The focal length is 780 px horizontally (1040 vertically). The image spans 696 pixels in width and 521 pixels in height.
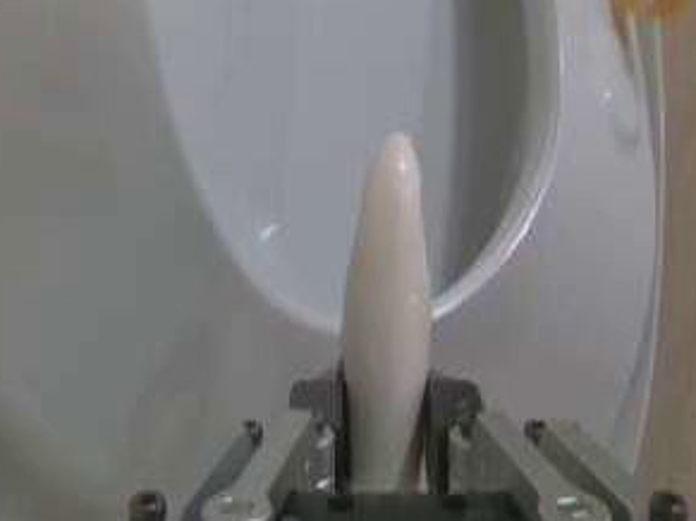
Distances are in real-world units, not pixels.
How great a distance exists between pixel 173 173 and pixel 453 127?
0.657 ft

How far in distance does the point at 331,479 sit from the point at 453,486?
2.9 centimetres

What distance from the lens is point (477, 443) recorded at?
16.8 cm

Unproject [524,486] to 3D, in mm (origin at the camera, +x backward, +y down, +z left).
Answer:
(-141, 30, -31)

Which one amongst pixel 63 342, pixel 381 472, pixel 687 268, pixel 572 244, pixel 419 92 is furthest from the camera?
pixel 687 268

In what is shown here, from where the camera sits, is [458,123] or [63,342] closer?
[63,342]

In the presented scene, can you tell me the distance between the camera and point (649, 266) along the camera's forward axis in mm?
374

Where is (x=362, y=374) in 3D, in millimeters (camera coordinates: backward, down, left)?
(-193, 21, -3)

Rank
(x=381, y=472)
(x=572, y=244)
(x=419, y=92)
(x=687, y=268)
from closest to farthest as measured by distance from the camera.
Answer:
1. (x=381, y=472)
2. (x=572, y=244)
3. (x=419, y=92)
4. (x=687, y=268)

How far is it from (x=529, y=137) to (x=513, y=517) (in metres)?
0.222

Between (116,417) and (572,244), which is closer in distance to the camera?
(116,417)

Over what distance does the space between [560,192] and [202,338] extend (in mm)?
169

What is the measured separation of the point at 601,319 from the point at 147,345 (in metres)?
0.212

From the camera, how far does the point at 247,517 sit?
0.124 metres

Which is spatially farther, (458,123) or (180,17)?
(458,123)

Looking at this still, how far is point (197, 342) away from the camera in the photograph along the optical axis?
0.810 feet

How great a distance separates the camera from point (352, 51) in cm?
35.9

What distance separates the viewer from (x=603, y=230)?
0.355 m

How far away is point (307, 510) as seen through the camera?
0.135 meters

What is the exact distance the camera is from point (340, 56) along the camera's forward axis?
0.354m

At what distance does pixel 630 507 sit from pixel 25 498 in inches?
7.21

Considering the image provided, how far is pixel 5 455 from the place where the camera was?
233mm

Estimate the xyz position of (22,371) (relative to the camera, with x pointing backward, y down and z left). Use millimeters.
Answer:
(-224, 23, 93)
